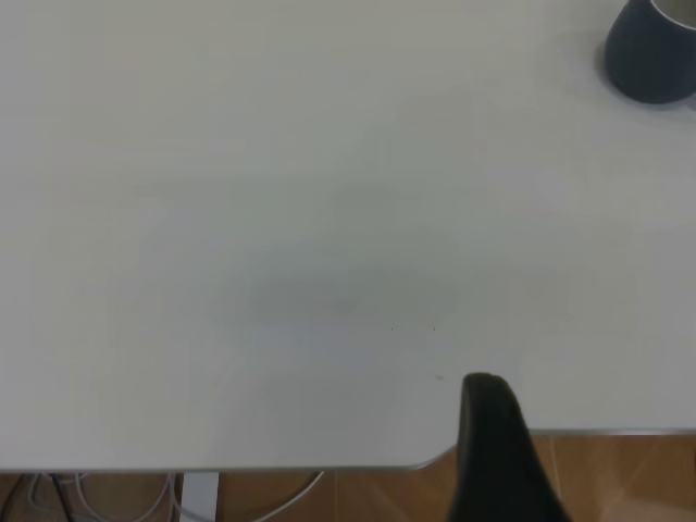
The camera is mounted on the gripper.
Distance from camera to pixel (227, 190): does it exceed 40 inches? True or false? False
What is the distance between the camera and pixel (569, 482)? 55 inches from the camera.
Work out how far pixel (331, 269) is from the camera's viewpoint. Its depth is about 20 inches.
